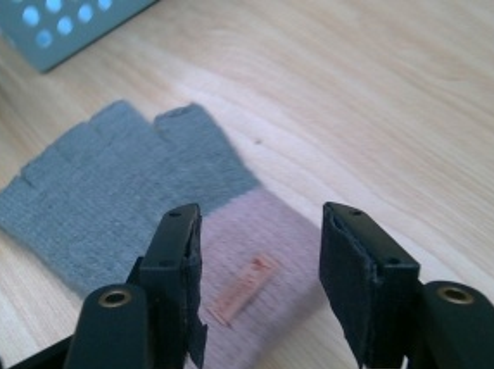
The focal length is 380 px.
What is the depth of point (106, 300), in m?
0.07
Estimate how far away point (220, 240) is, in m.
0.17
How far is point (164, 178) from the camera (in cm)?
19.4
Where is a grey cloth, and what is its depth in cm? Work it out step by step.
Pixel: (83, 204)
Endpoints: (34, 250), (211, 123)
Size in pixels = sqrt((211 - 34)**2 + (250 - 123)**2) = 218 px
Real size ~ 11.3 cm
Depth = focal length * real size / size in pixels = 380 * 11.3 / 218 = 19.7 cm
